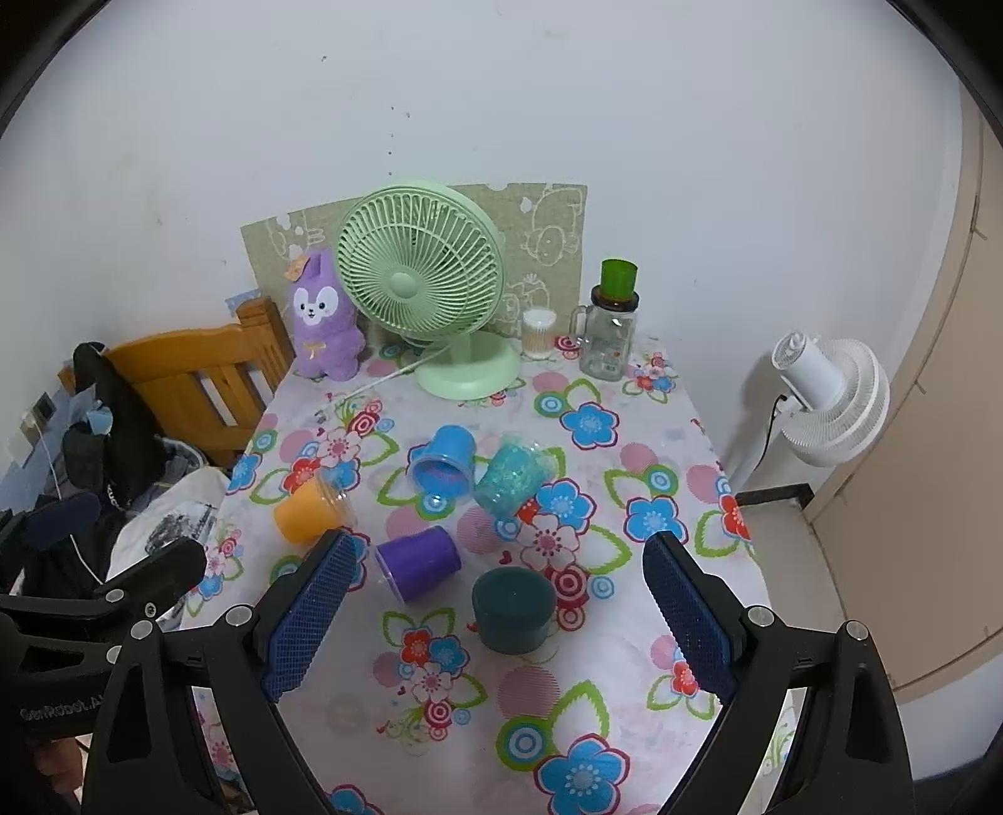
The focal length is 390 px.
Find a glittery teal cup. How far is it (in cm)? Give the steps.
Pixel: (511, 479)
Endpoints: (490, 460), (531, 497)
Size in pixels = √((531 − 490)² + (497 − 460)²) = 55 px
Actual size ≈ 6.2 cm
Depth = focal length × actual size / size in pixels = 390 × 6.2 / 55 = 44.0 cm
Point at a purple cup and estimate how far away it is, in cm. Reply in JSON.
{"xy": [420, 561], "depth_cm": 34.2}
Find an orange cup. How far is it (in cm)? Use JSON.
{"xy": [310, 508], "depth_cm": 38.6}
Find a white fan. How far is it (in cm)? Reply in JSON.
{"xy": [827, 395], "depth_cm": 55.1}
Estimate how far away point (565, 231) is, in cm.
56.5
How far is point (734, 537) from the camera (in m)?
0.40
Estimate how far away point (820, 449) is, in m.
0.56
